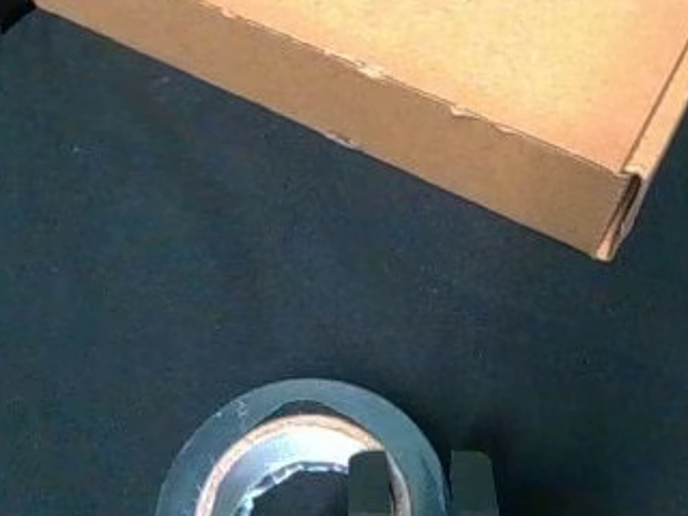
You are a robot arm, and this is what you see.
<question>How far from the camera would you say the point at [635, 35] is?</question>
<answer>About 25.1 cm.</answer>
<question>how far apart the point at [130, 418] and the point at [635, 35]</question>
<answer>The distance is about 18.1 cm.</answer>
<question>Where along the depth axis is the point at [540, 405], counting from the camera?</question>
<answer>About 20.1 cm from the camera.</answer>
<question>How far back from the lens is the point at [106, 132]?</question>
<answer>That's 24.9 cm.</answer>
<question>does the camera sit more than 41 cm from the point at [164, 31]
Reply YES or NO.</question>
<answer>NO</answer>
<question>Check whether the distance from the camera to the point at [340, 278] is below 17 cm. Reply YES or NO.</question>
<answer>NO</answer>
